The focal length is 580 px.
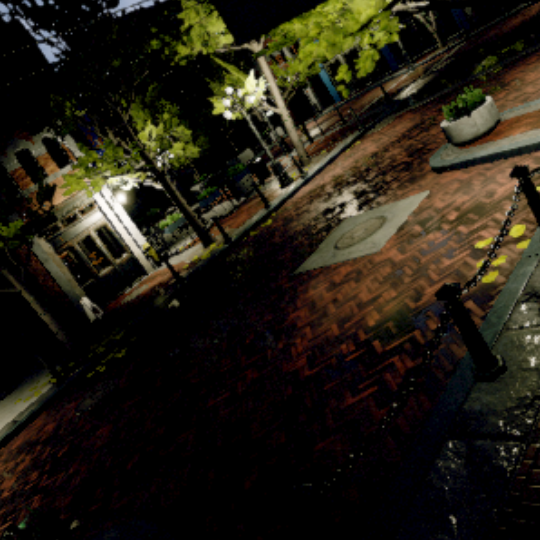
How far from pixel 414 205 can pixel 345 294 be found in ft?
8.72

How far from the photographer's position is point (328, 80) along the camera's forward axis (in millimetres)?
39341

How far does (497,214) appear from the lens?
7589 mm

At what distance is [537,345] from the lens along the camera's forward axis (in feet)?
14.9

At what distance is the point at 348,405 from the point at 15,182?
1513 centimetres

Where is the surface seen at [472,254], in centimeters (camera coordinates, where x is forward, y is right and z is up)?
(699, 246, 19)

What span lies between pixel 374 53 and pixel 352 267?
4.27 meters

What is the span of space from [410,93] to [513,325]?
65.8ft

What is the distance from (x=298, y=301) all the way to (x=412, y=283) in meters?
2.31

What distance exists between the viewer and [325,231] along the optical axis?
12.0 meters

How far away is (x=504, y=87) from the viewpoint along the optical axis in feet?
46.2

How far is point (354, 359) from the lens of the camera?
638 centimetres

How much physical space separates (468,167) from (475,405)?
22.0ft

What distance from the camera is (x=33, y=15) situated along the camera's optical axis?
15009mm

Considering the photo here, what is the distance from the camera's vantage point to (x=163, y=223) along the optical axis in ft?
65.8

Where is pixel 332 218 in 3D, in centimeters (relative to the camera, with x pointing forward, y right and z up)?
(1253, 137, 112)

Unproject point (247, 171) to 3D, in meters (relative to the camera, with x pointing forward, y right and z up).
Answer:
(22.70, -0.85, 3.87)

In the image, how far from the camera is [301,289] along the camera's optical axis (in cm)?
954
